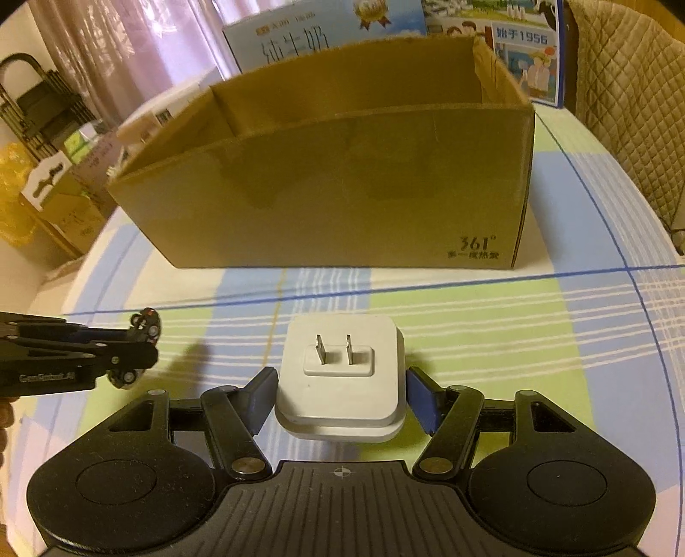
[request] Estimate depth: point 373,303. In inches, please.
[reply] 9.1 in.
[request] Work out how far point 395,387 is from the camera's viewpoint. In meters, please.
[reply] 0.117 m.
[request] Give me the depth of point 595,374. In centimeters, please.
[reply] 15.2 cm.
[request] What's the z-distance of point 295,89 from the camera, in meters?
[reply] 0.318 m.
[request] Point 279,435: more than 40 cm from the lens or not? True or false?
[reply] False.
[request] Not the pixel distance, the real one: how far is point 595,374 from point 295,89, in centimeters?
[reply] 40.0 cm.
